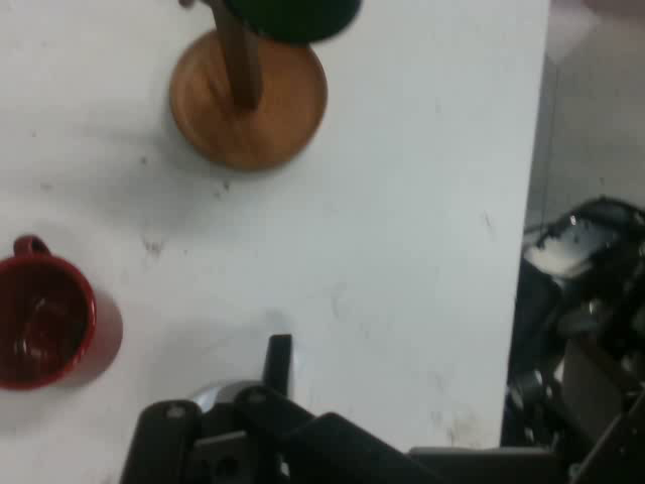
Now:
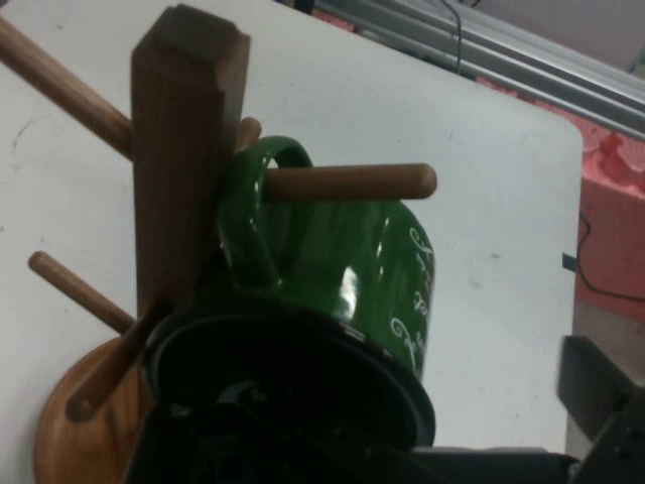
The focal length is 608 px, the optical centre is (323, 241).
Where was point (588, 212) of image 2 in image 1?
out of view
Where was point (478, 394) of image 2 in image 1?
[472, 36]
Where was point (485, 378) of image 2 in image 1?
[478, 23]
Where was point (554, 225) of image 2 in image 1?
out of view
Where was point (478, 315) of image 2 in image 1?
out of view
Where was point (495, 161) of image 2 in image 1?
out of view
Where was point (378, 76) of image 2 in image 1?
out of view
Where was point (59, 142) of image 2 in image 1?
out of view
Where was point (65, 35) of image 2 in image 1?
out of view
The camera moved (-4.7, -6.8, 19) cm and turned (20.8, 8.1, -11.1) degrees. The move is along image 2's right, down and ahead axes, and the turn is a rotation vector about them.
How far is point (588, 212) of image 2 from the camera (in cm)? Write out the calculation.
In image 1: out of view, so can't triangulate
Depth ≈ 116.2 cm
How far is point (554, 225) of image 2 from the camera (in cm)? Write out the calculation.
In image 1: out of view, so can't triangulate
Depth ≈ 61.1 cm
